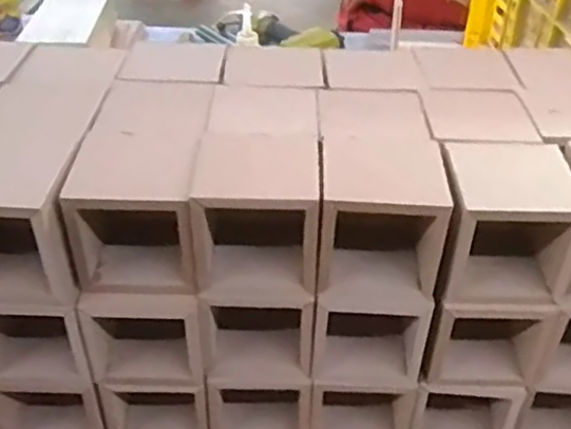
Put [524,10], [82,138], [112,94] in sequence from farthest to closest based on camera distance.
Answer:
1. [524,10]
2. [112,94]
3. [82,138]

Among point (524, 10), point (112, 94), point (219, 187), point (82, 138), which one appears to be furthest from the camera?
point (524, 10)

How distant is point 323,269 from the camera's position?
1.148ft

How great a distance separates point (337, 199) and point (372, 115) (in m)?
0.09

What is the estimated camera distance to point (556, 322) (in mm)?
355

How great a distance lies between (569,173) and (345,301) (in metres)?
0.13

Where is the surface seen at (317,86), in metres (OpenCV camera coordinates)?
(0.020, -0.077, 0.423)

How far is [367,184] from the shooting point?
33.1cm

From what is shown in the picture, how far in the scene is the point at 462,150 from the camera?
1.194 feet

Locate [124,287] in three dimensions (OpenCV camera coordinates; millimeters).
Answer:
(-84, 38, 359)

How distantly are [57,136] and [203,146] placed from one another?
79 mm

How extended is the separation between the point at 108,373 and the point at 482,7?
2.196 ft

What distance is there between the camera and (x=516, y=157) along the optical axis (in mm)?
361

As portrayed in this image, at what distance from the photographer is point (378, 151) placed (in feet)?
1.17

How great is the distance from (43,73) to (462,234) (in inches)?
10.62

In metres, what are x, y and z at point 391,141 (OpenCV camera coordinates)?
(0.057, -0.039, 0.368)

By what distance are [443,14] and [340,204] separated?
43.63 inches

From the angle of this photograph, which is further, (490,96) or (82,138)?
(490,96)

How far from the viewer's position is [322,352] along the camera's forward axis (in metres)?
0.39

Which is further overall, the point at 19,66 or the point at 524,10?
the point at 524,10

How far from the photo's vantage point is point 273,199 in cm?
32.2

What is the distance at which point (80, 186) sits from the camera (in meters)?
0.33

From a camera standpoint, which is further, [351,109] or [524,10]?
[524,10]
